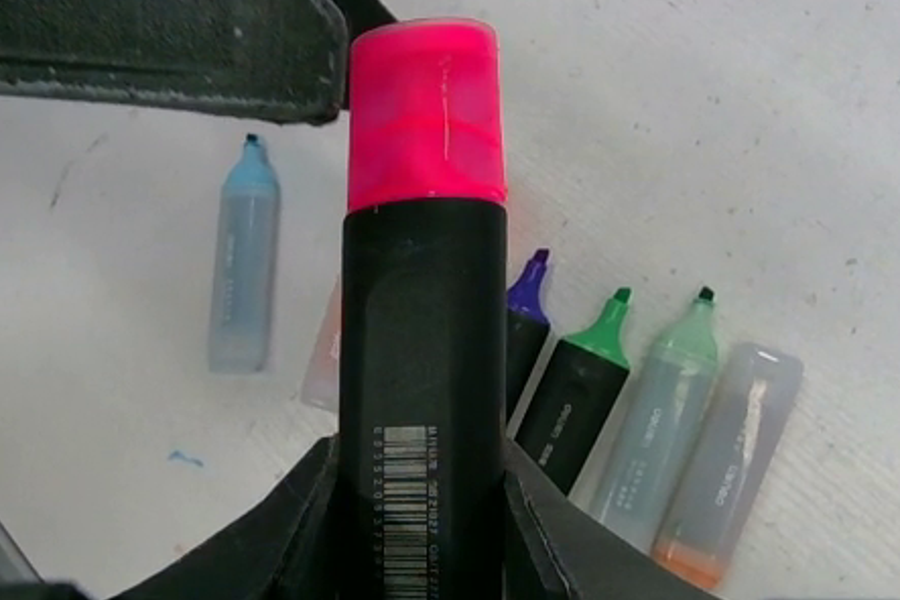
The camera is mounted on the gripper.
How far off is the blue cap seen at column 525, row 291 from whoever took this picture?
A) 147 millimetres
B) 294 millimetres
B
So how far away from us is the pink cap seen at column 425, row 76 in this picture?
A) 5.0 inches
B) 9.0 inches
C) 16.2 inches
A
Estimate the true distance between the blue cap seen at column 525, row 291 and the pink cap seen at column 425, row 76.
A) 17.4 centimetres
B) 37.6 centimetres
A
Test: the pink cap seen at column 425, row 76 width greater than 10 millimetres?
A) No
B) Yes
B
